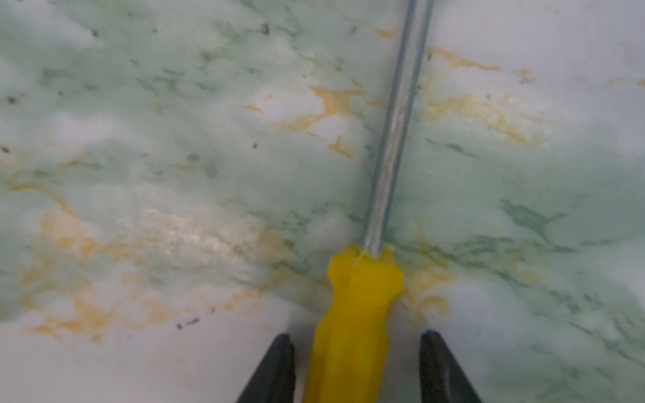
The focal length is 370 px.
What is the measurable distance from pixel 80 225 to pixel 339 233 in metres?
0.066

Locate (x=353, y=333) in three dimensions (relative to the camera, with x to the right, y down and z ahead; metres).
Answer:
(0.007, 0.027, 0.087)

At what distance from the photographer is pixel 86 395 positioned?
11.5 cm

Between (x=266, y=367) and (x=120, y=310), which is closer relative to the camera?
(x=266, y=367)

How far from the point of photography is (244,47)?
0.084 meters

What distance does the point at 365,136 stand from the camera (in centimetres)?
8.8

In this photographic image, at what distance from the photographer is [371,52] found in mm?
82

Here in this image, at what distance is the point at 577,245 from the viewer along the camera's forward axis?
92 mm

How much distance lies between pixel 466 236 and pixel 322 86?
0.165ft

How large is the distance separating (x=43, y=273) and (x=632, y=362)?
0.515 feet

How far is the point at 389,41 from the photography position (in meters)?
0.081

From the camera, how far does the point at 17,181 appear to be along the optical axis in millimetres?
98

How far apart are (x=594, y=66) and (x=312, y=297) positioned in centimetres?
8.7

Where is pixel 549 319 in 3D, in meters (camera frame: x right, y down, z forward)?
(0.060, 0.029, 0.098)

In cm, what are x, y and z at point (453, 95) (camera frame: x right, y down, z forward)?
(3.1, -2.4, 8.3)

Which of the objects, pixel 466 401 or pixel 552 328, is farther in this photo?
pixel 552 328

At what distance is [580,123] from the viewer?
8.3 centimetres

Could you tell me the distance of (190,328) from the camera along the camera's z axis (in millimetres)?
107

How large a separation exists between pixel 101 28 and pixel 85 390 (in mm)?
91

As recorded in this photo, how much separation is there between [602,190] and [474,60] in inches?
1.75

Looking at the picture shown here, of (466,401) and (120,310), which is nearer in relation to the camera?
(466,401)
